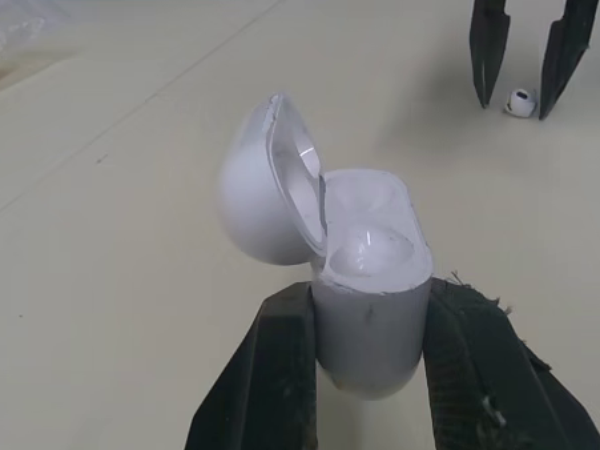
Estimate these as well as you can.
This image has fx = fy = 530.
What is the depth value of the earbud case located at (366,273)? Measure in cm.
8.3 cm
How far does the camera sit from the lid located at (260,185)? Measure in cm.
8.2 cm
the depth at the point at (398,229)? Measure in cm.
9.1 cm
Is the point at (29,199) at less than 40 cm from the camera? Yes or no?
yes
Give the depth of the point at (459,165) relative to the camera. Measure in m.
0.267 m
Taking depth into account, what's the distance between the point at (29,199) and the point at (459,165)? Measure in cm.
23.7 cm
